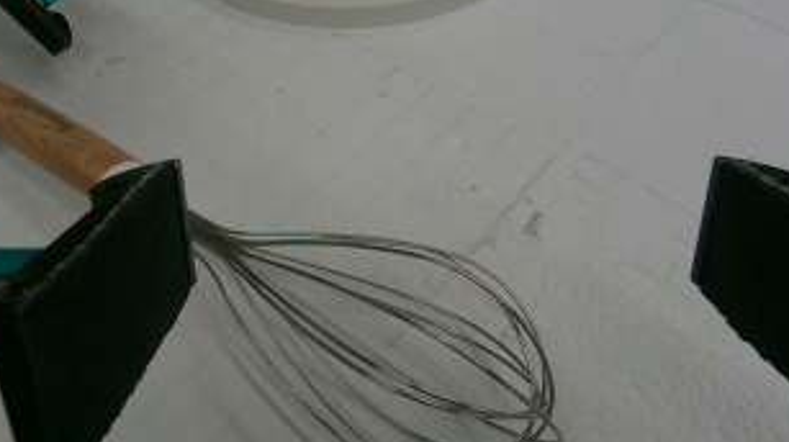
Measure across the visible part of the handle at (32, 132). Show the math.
Actual span ≈ 1.9 cm
Opposite edges: (21, 150), (48, 107)
Apparent span = sqrt((48 - 21)^2 + (150 - 107)^2) = 51 px
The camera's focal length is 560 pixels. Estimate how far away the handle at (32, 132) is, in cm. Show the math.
Distance = focal length * actual span / apparent span = 560 * 1.9 / 51 = 20.9 cm
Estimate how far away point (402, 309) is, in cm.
17.5
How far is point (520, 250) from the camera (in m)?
0.187
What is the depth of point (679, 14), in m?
0.260
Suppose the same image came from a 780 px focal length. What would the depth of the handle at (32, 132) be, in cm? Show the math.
Distance = focal length * actual span / apparent span = 780 * 1.9 / 51 = 29.1 cm
